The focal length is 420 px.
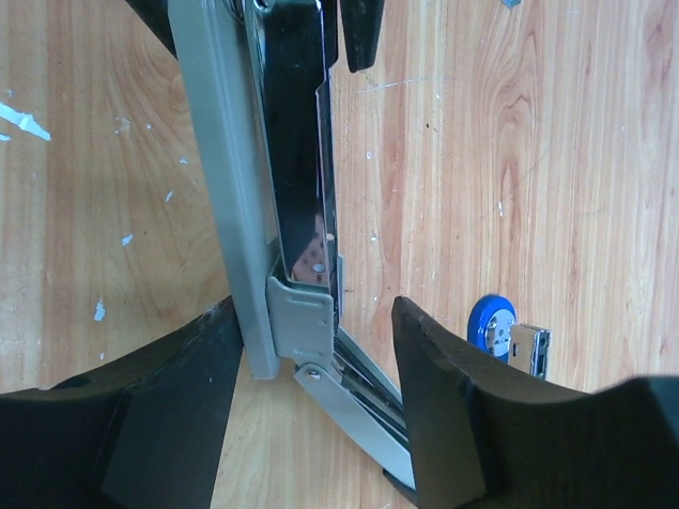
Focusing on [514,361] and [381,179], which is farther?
[514,361]

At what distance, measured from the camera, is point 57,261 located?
0.438ft

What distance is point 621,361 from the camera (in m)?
0.361

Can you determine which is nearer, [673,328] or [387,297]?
[387,297]

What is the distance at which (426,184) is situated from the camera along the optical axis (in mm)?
220

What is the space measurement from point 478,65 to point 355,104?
0.300ft

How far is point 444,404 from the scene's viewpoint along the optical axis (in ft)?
0.266

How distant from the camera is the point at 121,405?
0.207 feet

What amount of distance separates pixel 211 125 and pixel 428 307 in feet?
0.554

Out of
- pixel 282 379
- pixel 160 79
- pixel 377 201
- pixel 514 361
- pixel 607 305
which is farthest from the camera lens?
pixel 607 305

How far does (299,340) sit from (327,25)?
0.087 m

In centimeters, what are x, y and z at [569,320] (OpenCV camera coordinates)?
(17.1, 4.9, 30.8)

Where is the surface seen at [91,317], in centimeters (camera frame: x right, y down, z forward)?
(-8.5, 2.1, 14.0)

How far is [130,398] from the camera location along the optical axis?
66 millimetres

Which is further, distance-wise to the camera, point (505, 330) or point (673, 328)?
point (673, 328)

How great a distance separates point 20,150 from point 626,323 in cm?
42.8

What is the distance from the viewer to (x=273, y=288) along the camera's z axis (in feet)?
0.391

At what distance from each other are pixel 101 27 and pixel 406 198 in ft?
0.475

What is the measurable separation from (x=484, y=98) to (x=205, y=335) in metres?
0.210

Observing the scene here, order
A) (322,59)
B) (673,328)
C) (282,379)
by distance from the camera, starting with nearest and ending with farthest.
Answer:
(322,59), (282,379), (673,328)

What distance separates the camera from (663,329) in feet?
1.321

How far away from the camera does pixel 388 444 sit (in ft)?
0.504

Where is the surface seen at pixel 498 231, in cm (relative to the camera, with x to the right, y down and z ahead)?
(9.8, -1.4, 25.5)
